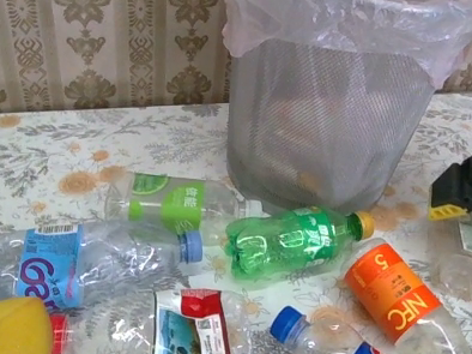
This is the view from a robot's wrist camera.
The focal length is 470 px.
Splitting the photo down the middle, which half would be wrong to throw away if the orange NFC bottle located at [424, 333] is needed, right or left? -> right
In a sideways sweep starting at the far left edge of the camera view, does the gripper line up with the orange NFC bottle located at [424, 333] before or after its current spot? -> after
